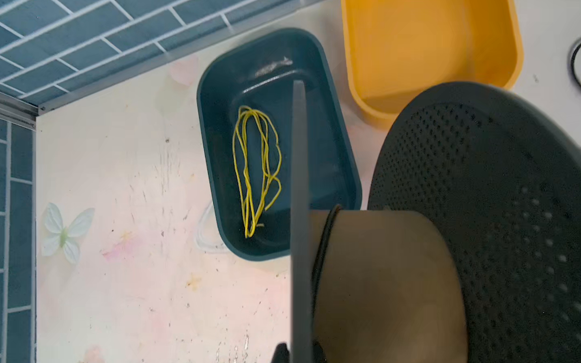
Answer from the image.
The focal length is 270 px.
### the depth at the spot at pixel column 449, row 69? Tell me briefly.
Close to 33.7 centimeters.

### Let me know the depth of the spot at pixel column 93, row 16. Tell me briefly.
Somewhere near 41.6 centimeters.

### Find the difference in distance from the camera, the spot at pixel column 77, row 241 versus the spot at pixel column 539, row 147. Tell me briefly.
Around 36.9 centimeters, I think.

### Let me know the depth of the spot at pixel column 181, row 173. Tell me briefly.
Somewhere near 41.6 centimeters.

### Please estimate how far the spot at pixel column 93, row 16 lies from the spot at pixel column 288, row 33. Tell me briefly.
Roughly 29.9 centimeters.

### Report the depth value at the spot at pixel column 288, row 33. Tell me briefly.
Looks like 33.6 centimeters.

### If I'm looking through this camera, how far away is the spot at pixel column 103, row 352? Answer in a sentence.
The camera is 39.3 centimeters from the spot at pixel column 103, row 352.

